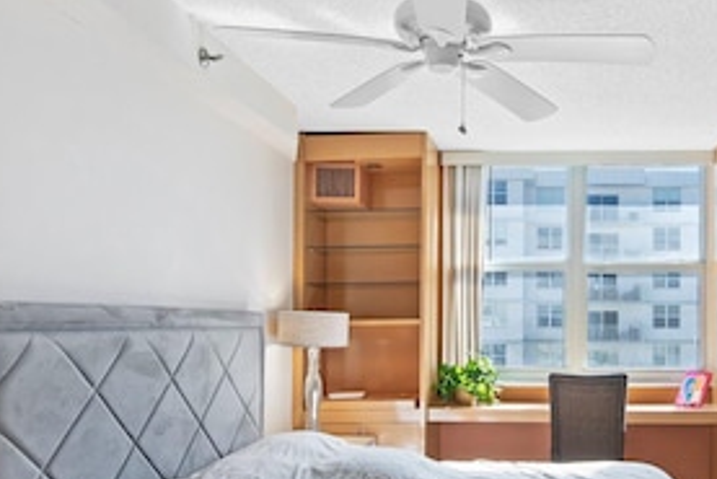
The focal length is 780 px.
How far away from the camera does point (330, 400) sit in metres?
5.05

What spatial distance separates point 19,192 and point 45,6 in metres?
0.62

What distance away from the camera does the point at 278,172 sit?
16.3 feet

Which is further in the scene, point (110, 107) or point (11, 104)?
point (110, 107)

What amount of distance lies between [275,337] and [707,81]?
273 centimetres

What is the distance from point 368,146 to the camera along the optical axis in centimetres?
517

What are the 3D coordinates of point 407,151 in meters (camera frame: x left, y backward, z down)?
(-0.34, -5.11, -0.55)

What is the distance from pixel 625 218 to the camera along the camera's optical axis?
5504 millimetres

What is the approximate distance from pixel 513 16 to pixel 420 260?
7.54 ft

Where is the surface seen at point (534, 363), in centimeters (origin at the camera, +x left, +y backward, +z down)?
(-127, -550, 90)

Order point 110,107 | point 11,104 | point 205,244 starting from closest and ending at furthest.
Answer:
point 11,104, point 110,107, point 205,244

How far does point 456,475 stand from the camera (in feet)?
11.0

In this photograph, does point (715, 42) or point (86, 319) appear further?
point (715, 42)

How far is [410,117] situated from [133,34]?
6.51 feet

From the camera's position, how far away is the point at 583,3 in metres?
3.02

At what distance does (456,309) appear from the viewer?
5497mm

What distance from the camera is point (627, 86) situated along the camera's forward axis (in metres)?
3.95

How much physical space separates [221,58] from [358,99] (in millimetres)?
709

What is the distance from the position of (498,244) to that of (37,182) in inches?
141

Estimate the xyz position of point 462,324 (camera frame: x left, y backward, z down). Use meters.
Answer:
(-0.74, -5.50, 0.61)

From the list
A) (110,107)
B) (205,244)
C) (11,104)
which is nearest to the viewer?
(11,104)

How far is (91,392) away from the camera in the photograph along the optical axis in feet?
8.69

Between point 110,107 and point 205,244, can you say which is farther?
point 205,244
